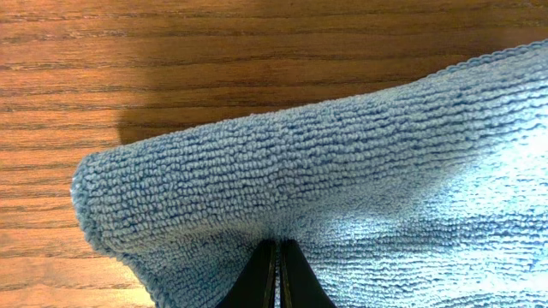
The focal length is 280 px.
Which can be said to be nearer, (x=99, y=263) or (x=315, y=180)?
(x=315, y=180)

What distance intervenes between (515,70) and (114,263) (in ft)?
0.424

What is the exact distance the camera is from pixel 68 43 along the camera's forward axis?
0.077 metres

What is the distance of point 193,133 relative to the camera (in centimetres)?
6.9

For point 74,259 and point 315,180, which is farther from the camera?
point 74,259

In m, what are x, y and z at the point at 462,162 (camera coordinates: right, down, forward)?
(0.047, 0.002, 0.069)

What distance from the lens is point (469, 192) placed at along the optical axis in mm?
81

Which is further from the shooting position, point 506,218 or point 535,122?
point 506,218

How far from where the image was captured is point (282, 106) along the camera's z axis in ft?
0.284

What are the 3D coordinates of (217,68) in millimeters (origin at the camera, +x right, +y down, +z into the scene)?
(-17, -26, 82)

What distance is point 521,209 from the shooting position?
85 mm

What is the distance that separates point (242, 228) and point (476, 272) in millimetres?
79

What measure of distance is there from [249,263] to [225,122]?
3.7 centimetres

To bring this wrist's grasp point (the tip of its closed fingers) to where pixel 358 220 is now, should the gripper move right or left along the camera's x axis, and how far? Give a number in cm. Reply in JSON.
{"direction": "right", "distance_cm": 2.6}

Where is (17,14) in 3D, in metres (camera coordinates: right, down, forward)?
(-0.069, -0.038, 0.074)

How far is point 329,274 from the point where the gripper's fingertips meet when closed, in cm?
2.0

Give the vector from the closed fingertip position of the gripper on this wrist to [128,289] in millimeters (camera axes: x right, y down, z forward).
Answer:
(-51, 14, 1)

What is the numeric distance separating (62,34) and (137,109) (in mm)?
27

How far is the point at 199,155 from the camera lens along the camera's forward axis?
6.6 cm

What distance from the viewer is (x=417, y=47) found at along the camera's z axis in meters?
0.086

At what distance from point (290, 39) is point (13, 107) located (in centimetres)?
8.3

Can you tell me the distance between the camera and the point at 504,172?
7.7 centimetres

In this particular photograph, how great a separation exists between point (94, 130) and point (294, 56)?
0.064 metres

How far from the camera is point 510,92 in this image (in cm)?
6.4
